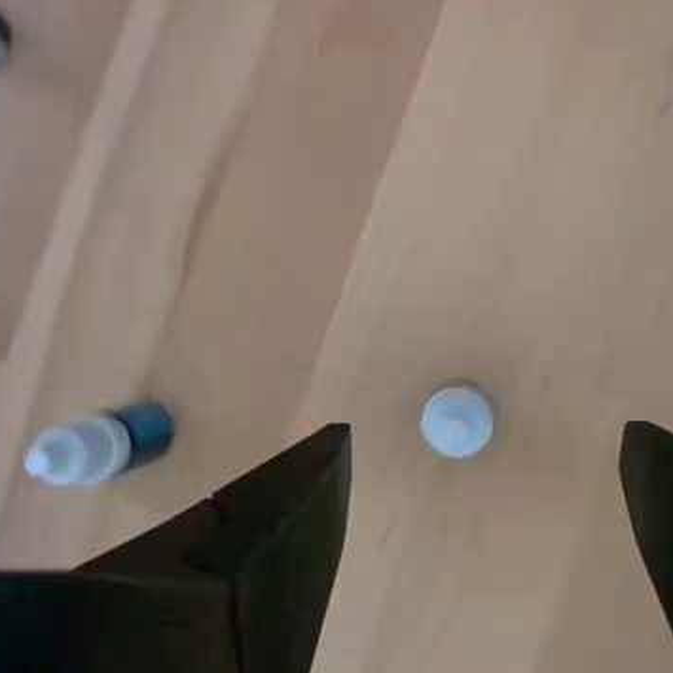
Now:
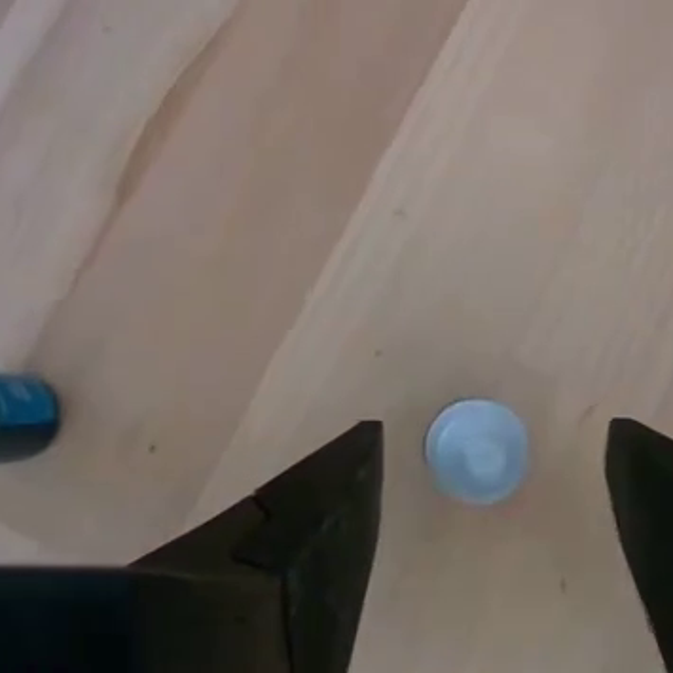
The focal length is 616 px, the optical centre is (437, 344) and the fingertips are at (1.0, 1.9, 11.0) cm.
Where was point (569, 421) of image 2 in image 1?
[532, 390]
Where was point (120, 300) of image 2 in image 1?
[199, 339]
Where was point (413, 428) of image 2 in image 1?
[413, 407]
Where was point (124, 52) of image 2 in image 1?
[170, 156]
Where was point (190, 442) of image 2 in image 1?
[263, 433]
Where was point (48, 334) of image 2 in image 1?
[154, 370]
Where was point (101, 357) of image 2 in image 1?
[195, 381]
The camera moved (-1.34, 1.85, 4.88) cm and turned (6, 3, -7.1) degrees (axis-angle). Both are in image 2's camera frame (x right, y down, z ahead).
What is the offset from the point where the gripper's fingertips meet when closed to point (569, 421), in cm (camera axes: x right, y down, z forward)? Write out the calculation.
Same point in image 1: (532, 390)
Lens distortion: small
With the camera's turn undone = (532, 390) rotated by (-6, -3, 7.1) degrees = (490, 465)
Parallax in x = 490 − 569 = -79 px
Pixels from centre = 490 − 437 = 53 px
Depth = (focal length × move right − pixels from centre × move ahead) ÷ parallax = (616 × (-1.34) − 53 × 4.88) ÷ (-79) = (-825.44 − 258.64) ÷ (-79) = -1084.08 ÷ (-79) = 13.7 cm
Right of the camera = (x − centre x) × depth ÷ focal length = (569 − 437) × 13.7 ÷ 616 = 2.9 cm
Down from the camera = (y − centre y) × depth ÷ focal length = (421 − 344) × 13.7 ÷ 616 = 1.7 cm
From the fingertips = (right, down, depth) − fingertips = (2.9, 1.7, 13.7) − (1.0, 1.9, 11.0) = (1.9, -0.2, 2.7) cm
Between the fingers? no
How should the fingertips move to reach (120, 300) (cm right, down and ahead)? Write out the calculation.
Same point in image 1: (199, 339)
Lens distortion: small
With the camera's turn undone = (199, 339) rotated by (-6, -3, 7.1) degrees = (159, 372)
Parallax in y = 372 − 300 = 72 px
Pixels from centre = 372 − 344 = 28 px
Depth = (focal length × move down − pixels from centre × move ahead) ÷ parallax = (616 × 1.85 − 28 × 4.88) ÷ 72 = (1139.6 − 136.64) ÷ 72 = 1002.96 ÷ 72 = 13.9 cm
Right of the camera = (x − centre x) × depth ÷ focal length = (120 − 437) × 13.9 ÷ 616 = -7.2 cm
Down from the camera = (y − centre y) × depth ÷ focal length = (300 − 344) × 13.9 ÷ 616 = -1.0 cm
From the fingertips = (right, down, depth) − fingertips = (-7.2, -1.0, 13.9) − (1.0, 1.9, 11.0) = (-8.2, -2.9, 2.9) cm
Between the fingers? no
